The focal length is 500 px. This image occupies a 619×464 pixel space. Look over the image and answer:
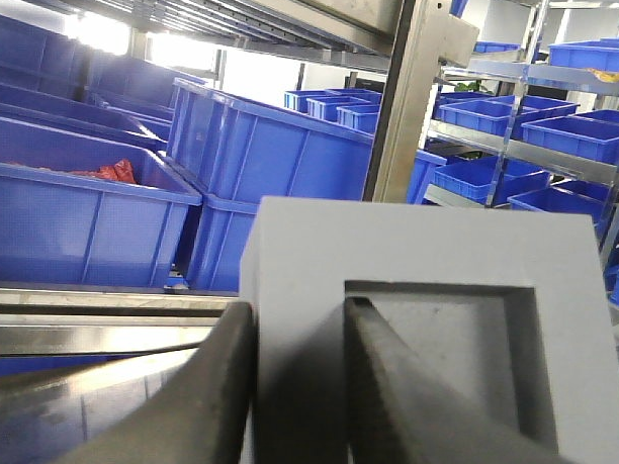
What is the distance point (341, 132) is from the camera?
853 mm

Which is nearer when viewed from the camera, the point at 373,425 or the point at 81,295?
the point at 373,425

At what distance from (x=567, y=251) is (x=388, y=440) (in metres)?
0.067

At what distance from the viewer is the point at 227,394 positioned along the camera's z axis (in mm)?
84

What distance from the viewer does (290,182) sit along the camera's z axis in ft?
2.786

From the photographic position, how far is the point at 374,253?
0.370ft

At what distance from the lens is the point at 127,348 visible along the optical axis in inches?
27.89

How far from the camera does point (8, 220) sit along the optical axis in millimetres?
664

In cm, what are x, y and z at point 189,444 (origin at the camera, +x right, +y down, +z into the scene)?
(-1.5, 2.7, 6.6)

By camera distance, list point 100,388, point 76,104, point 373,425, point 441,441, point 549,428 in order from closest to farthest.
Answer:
point 441,441
point 373,425
point 549,428
point 100,388
point 76,104

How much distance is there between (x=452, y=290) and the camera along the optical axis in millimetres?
117

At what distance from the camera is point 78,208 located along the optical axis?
70.1 cm

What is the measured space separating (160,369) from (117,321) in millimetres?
89

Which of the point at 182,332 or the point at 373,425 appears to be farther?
the point at 182,332

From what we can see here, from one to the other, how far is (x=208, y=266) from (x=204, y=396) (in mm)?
761

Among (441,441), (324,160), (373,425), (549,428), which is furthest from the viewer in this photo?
(324,160)

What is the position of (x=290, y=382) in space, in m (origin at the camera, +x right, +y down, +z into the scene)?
(-0.004, 0.032, 0.108)

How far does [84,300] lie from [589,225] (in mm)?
689

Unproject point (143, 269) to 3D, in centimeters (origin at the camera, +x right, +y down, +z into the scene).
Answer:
(-26.1, 5.9, 78.8)

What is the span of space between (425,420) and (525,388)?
0.180 feet

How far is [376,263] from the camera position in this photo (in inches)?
4.42

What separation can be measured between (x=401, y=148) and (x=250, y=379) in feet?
2.424

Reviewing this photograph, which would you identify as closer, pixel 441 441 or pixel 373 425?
pixel 441 441
